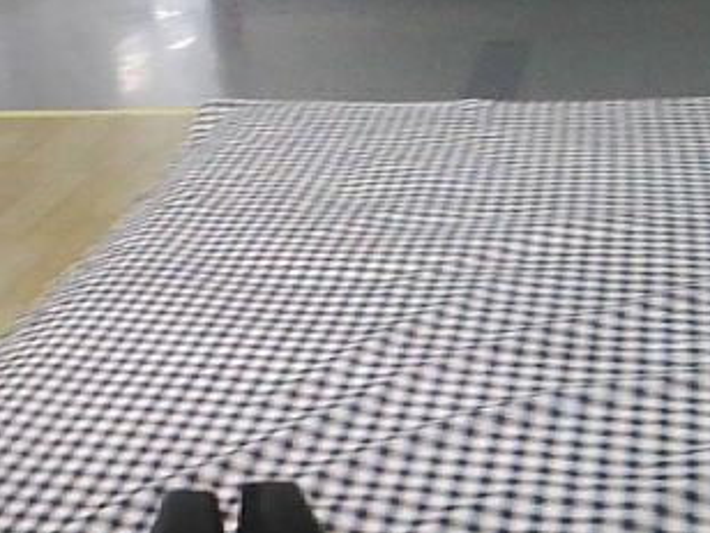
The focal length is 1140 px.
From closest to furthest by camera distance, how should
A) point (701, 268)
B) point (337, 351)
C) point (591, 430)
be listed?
point (591, 430) → point (337, 351) → point (701, 268)

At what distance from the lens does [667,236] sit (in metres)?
1.265

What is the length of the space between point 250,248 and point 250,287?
110mm

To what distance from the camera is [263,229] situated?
137.2 centimetres

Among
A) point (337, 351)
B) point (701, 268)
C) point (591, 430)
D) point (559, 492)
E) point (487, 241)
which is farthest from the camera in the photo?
point (487, 241)

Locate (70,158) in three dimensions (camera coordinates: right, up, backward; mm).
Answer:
(-828, 317, -3267)

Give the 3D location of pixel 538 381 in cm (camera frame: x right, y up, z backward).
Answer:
(15.7, -10.0, -100.9)

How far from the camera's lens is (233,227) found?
54.67 inches

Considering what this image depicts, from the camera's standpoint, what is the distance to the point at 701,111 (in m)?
1.618

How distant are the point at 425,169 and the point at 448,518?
2.437ft

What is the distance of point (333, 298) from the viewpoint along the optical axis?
1.190m

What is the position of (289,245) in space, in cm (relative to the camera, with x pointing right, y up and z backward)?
(-7.6, 2.4, -132.9)

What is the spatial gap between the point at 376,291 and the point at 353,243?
0.133m

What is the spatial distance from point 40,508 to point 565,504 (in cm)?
40.8

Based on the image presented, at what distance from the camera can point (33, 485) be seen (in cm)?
92.5

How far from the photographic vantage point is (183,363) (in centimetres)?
109.1

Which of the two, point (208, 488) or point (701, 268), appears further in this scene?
point (701, 268)

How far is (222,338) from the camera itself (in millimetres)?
1128

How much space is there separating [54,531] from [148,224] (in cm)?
61.6

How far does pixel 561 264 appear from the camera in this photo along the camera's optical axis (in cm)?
122.3

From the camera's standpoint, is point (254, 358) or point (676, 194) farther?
point (676, 194)

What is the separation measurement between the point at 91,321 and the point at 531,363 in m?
0.462

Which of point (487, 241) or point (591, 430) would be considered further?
point (487, 241)
